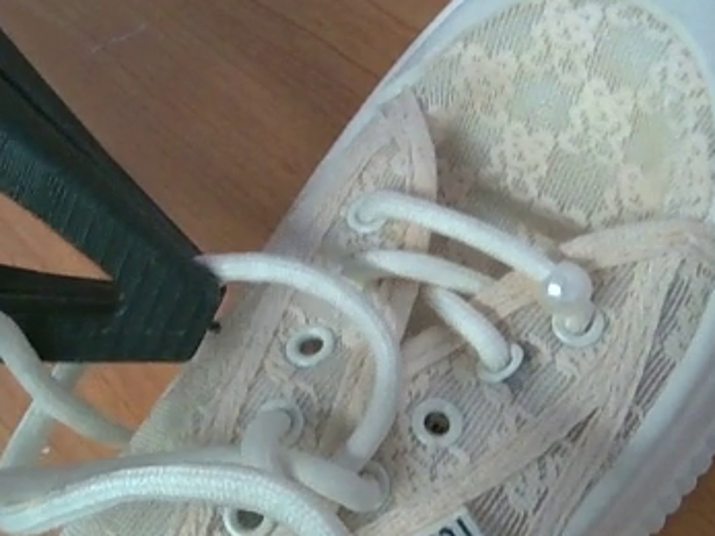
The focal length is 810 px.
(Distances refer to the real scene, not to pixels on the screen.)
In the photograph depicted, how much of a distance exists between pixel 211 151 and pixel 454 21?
0.097 metres

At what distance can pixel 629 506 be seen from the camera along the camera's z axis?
0.459 ft

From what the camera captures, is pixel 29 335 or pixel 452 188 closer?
pixel 29 335

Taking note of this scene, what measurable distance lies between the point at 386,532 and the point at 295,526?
38 millimetres

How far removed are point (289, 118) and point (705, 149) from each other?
4.98 inches

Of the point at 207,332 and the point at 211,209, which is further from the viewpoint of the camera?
the point at 211,209

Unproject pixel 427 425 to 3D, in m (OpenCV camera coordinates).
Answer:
(0.012, 0.028, 0.140)

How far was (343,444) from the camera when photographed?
0.423 feet

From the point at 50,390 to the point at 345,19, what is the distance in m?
0.152

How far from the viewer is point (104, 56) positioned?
271 mm

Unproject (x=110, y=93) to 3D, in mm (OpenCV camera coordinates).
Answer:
(-80, -56, 263)

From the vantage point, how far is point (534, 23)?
163 millimetres

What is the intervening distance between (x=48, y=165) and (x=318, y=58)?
0.440ft

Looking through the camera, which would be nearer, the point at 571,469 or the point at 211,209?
the point at 571,469

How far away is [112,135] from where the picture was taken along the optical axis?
0.256 meters

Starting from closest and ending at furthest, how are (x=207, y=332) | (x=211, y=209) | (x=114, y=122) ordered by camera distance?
(x=207, y=332), (x=211, y=209), (x=114, y=122)

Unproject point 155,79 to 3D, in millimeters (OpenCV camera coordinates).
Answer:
(-64, -59, 260)

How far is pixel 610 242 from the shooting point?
0.467ft

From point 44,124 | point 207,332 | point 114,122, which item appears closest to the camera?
point 44,124

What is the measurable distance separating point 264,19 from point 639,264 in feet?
0.518

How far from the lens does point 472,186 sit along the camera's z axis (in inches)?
6.76

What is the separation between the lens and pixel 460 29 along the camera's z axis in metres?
0.167

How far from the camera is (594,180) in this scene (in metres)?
0.162
